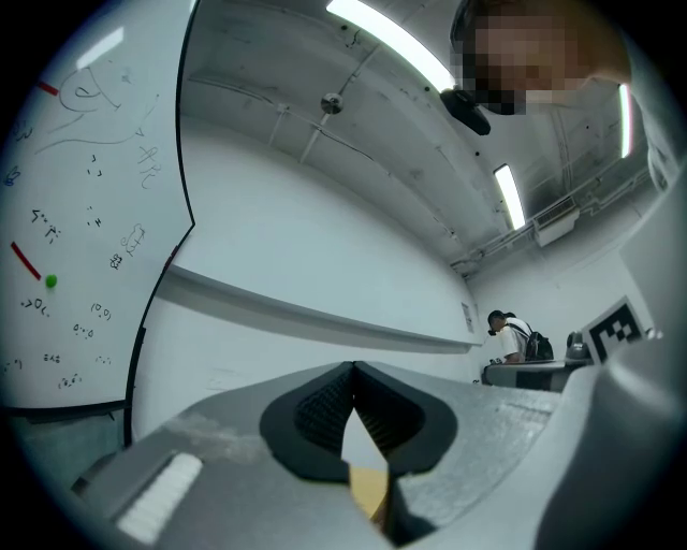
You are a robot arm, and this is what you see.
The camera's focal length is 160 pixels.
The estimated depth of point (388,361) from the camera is 1.28 m.
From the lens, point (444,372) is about 1.69 m away.
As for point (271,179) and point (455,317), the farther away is point (455,317).
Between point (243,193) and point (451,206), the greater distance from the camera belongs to point (451,206).
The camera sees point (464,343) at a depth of 2.07 m.
